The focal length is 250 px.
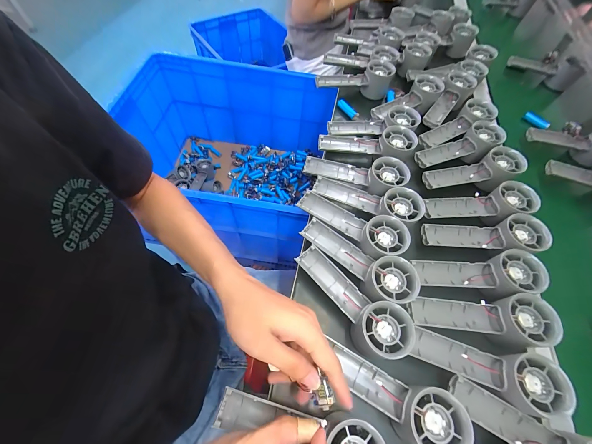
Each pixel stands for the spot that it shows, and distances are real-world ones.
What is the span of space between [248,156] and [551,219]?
858 mm

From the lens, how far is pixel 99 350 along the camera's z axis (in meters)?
0.24

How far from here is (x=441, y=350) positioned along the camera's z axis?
29.3 cm

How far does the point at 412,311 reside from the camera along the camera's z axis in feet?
1.04

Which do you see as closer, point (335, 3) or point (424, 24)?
point (424, 24)

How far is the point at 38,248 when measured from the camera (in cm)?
19.6

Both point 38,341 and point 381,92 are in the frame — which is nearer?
point 38,341

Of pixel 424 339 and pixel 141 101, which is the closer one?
pixel 424 339

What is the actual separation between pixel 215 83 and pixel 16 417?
32.16 inches

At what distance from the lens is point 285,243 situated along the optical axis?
66.2 centimetres

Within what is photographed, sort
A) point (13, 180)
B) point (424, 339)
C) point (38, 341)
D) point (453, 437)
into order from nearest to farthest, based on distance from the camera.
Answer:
1. point (13, 180)
2. point (38, 341)
3. point (453, 437)
4. point (424, 339)

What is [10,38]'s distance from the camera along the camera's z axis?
17.9 centimetres

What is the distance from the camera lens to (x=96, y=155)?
9.62 inches

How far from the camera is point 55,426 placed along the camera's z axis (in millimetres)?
204

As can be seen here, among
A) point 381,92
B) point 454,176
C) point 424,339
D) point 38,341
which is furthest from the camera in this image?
point 381,92

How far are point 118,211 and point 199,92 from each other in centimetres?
69.0

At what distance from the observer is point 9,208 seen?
175mm

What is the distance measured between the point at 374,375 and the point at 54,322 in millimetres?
303

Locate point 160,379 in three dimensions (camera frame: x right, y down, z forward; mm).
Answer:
(-172, 200, 323)

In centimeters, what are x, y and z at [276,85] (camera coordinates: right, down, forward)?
(-5.7, -39.6, 73.5)

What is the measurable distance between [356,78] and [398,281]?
1.393 feet

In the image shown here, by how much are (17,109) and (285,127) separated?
2.449 feet

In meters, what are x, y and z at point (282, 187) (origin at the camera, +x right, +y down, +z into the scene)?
(-0.047, -0.123, 0.900)
